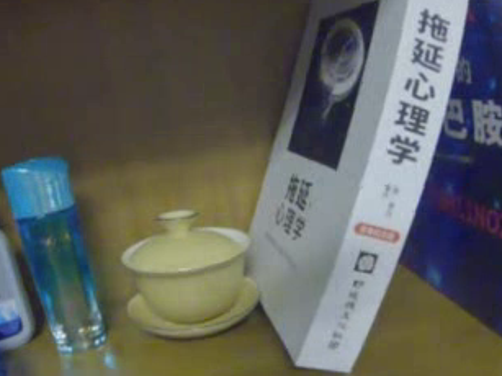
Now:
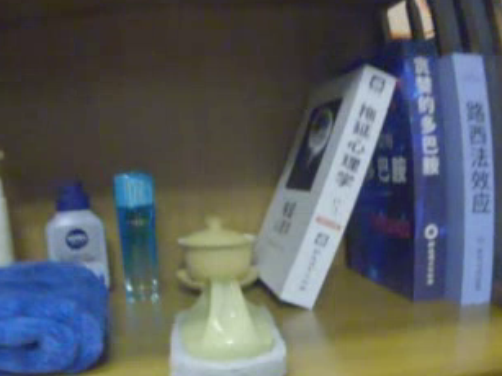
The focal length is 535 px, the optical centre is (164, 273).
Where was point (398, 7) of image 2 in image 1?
out of view
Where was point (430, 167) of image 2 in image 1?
out of view
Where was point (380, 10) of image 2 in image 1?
out of view
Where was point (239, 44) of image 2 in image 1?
out of view
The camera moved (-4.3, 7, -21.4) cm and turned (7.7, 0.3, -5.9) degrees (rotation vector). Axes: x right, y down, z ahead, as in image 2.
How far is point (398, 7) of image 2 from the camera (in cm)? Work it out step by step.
Same point in image 1: out of view, so can't triangulate
Depth ≈ 52.6 cm
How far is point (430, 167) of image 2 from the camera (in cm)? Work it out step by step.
Same point in image 1: out of view, so can't triangulate
Depth ≈ 42.7 cm
